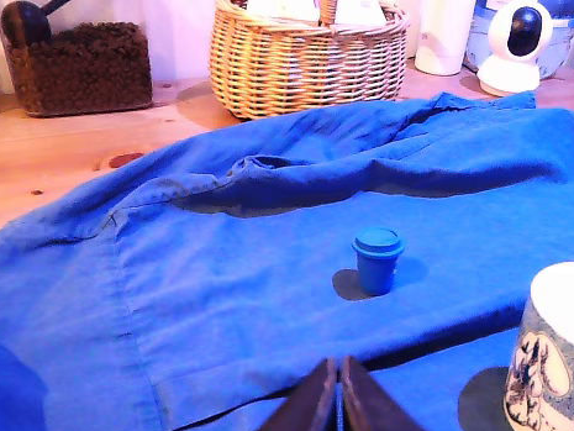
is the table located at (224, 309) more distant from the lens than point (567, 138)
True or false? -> False
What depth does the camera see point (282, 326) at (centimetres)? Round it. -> Looks like 36 cm.
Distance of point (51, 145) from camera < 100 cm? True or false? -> True
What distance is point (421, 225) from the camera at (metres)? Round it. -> It's roughly 0.47 m from the lens.
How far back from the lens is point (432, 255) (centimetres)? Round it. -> It's about 43 cm away.
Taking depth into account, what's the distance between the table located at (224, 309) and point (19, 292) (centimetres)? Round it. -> Somewhere around 14 cm.
